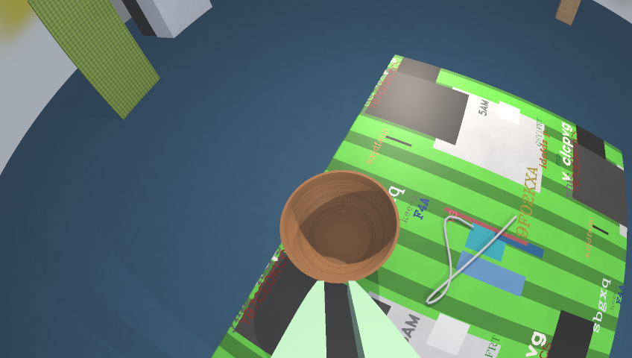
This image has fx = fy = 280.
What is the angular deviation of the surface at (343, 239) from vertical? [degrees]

90

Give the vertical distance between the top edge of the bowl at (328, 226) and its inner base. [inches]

2.2

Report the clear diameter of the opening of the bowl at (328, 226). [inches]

4.8

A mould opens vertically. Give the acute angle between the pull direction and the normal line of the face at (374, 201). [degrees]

64

